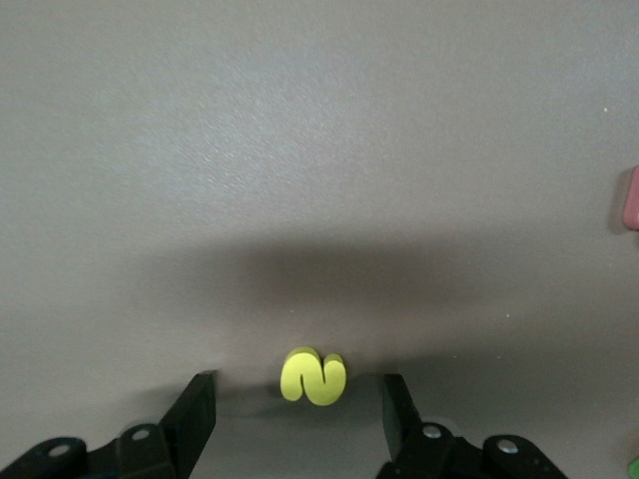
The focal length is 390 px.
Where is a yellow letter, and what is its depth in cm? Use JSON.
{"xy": [303, 376], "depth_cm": 14.9}
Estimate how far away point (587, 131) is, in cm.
14.8
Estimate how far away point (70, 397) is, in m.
0.152
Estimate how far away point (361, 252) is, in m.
0.150
